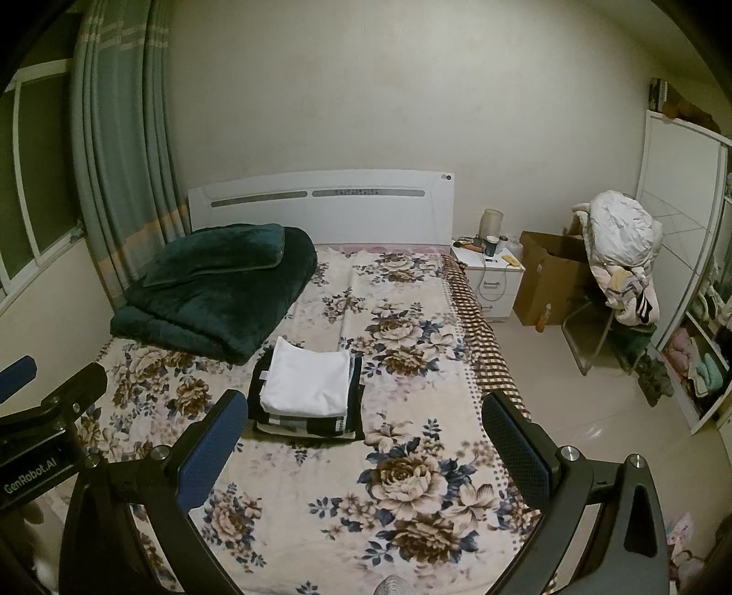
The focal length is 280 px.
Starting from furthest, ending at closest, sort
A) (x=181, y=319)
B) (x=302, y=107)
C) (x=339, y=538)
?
(x=302, y=107) → (x=181, y=319) → (x=339, y=538)

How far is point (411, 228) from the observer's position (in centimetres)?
184.1

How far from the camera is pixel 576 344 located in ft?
5.552

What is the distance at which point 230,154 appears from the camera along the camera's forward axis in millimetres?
1649

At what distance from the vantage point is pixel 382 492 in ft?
2.149

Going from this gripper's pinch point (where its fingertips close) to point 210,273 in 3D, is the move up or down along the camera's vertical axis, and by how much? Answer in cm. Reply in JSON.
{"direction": "up", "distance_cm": 20.6}

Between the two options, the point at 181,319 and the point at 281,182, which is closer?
the point at 181,319

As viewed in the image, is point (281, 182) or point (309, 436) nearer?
point (309, 436)

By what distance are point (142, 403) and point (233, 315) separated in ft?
1.793

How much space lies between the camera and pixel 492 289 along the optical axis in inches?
70.02

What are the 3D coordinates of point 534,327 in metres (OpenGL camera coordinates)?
(1.366, -0.150, -1.927)

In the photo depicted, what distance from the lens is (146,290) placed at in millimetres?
1156

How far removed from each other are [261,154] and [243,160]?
0.476 ft

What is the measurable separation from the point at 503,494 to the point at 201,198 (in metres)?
2.472

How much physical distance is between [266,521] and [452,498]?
1.661 feet

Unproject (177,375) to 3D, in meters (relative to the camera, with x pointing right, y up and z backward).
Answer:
(-0.752, -0.273, -0.958)

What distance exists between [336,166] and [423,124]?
0.638m

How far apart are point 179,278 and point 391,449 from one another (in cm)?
121.1

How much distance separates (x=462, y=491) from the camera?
24.81 inches

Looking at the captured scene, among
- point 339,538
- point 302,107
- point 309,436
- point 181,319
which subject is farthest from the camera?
point 302,107

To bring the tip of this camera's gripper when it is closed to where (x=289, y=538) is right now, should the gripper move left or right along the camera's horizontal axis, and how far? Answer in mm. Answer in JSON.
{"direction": "left", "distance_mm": 184}

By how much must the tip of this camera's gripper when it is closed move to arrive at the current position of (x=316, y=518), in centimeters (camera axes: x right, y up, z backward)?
(-11.8, -51.4, -45.5)

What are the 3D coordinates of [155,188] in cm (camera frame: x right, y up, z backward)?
(-147.6, 85.7, -149.5)

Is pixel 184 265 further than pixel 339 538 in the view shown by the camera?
Yes

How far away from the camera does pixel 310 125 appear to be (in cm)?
154.2

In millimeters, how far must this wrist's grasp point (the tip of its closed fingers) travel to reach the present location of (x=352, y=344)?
1003

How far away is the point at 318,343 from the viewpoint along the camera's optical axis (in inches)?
44.71
